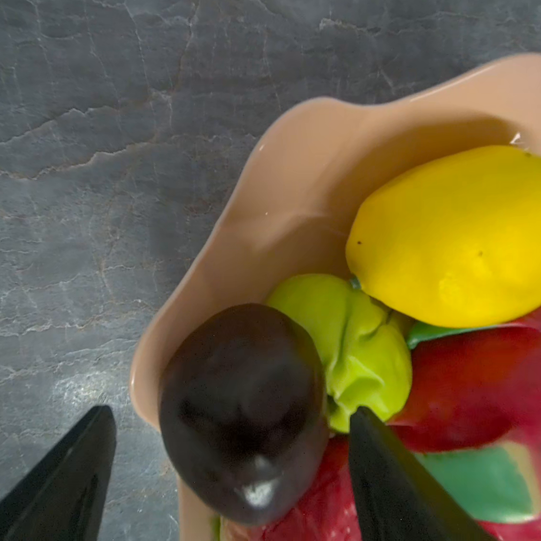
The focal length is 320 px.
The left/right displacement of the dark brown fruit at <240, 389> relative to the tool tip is 0.5 centimetres to the right.
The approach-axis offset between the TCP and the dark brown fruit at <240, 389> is 0.9 centimetres.
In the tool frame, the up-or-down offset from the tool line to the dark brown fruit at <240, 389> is 0.5 centimetres up.
